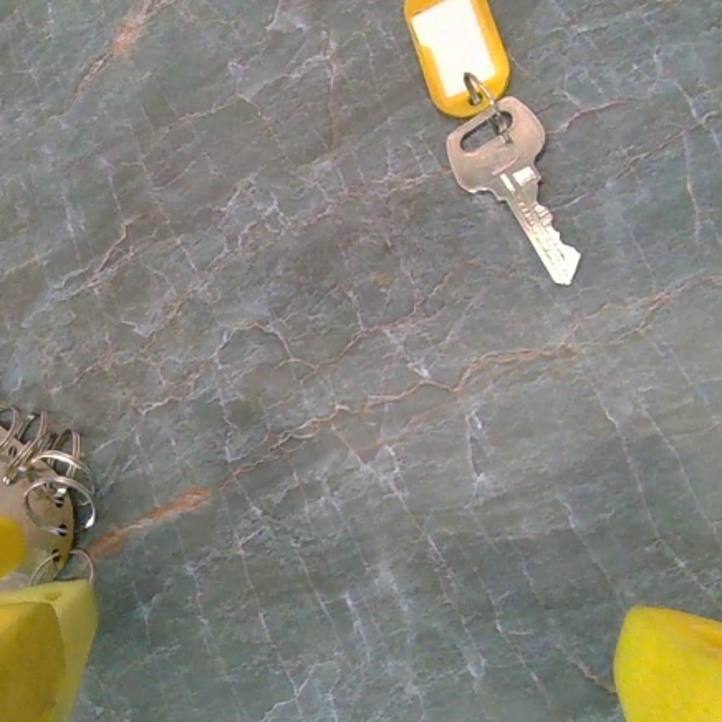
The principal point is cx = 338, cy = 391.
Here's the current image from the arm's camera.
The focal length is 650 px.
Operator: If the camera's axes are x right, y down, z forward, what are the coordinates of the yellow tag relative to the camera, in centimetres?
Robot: (3.3, -9.6, 17.6)
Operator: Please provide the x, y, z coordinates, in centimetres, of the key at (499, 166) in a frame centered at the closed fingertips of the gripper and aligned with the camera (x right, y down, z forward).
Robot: (4.2, -9.4, 7.6)
